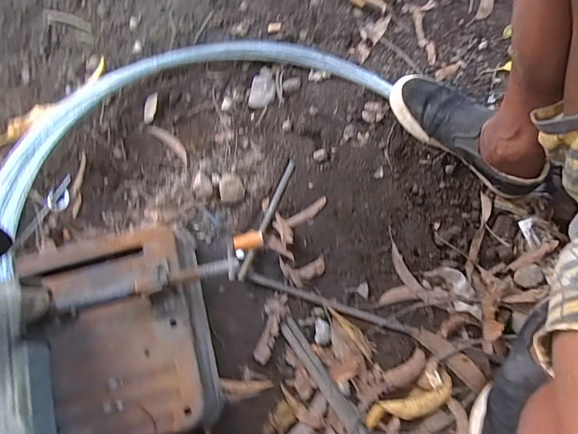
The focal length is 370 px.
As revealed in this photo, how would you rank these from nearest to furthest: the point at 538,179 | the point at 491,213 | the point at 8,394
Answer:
the point at 8,394 → the point at 538,179 → the point at 491,213

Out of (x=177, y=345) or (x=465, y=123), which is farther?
(x=465, y=123)

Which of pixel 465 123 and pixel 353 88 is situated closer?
pixel 465 123

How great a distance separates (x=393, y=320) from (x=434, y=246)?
132 millimetres

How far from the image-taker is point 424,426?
52.5 centimetres

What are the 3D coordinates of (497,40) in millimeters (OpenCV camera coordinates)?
(367, -311, 662)

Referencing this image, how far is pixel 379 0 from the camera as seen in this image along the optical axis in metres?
0.666

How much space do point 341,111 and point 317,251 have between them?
0.816 ft

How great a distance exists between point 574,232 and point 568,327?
17.5 cm

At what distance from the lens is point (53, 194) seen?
61.5 cm

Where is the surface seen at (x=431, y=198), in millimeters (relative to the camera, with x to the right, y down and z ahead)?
(230, -29, 605)

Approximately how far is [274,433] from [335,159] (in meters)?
0.423

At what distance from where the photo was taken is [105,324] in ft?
1.593

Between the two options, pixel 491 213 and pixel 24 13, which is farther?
pixel 24 13

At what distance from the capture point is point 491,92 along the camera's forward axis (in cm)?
64.0

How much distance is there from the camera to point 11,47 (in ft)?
2.230

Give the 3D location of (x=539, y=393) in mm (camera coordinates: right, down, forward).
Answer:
(234, 165, 350)

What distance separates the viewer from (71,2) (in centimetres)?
68.5

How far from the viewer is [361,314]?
0.565 metres

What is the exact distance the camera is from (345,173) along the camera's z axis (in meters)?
0.626

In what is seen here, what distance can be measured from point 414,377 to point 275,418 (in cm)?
20.5

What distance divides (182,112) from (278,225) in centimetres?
25.8

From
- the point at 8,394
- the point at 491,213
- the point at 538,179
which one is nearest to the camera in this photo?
the point at 8,394
